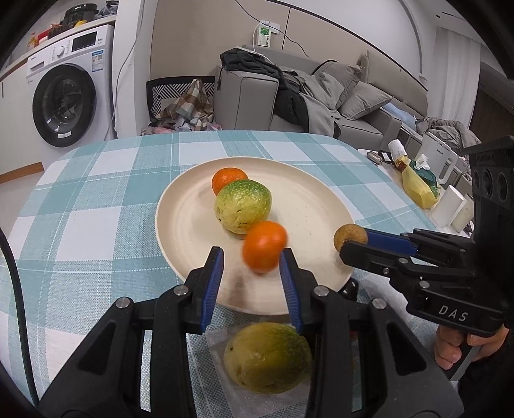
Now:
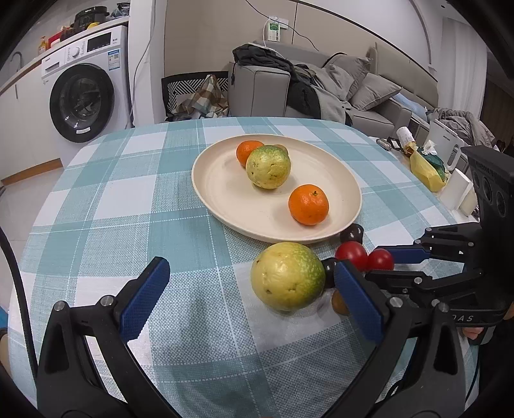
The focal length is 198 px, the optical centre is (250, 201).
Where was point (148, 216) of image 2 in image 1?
[110, 263]
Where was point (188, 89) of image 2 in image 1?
[173, 93]
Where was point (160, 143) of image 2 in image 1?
[130, 163]
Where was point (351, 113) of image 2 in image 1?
[340, 123]
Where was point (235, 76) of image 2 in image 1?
[221, 81]
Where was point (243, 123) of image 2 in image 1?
[224, 139]
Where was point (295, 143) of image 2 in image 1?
[282, 168]
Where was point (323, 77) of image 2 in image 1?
[312, 84]
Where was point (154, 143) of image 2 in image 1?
[124, 163]
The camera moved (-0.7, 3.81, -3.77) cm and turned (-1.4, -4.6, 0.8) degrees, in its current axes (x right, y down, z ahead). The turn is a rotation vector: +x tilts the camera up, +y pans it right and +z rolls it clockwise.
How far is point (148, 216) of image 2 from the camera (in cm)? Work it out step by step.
In image 1: (110, 263)
Lens distortion: too large to triangulate
Depth by eye ≈ 18.7 cm
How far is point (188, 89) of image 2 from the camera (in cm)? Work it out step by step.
In image 1: (173, 93)
Lens distortion: too large to triangulate
Depth by eye ≈ 128.9 cm
